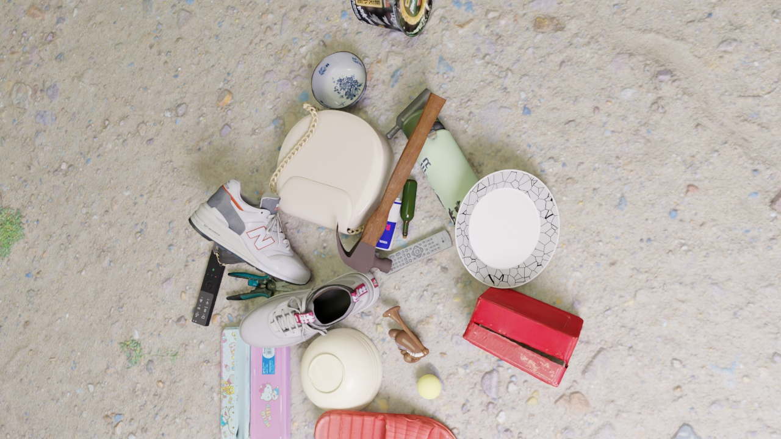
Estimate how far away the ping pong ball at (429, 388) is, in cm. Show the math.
Edge pixels: (429, 373), (429, 399)
Physical span parallel to the image plane ≈ 4.3 cm
Span in the image = 399 - 373 = 26 px
Focal length ≈ 560 px
Depth = focal length · physical span / span in the image = 560 · 4.3 / 26 = 92.6 cm
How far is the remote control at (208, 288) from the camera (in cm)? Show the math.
Edge pixels: (215, 254), (196, 323)
Physical span parallel to the image plane ≈ 14.3 cm
Span in the image = √((215 - 196)² + (323 - 254)²) = 72 px
Depth = focal length · physical span / span in the image = 560 · 14.3 / 72 = 111.2 cm
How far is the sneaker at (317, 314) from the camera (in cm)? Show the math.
Edge pixels: (240, 333), (379, 291)
Physical span parallel to the image plane ≈ 24.9 cm
Span in the image = √((379 - 240)² + (333 - 291)²) = 145 px
Depth = focal length · physical span / span in the image = 560 · 24.9 / 145 = 96.2 cm
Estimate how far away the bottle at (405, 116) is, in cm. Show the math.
Edge pixels: (385, 135), (431, 91)
Physical span parallel to the image plane ≈ 11.6 cm
Span in the image = √((431 - 385)² + (135 - 91)²) = 64 px
Depth = focal length · physical span / span in the image = 560 · 11.6 / 64 = 101.5 cm
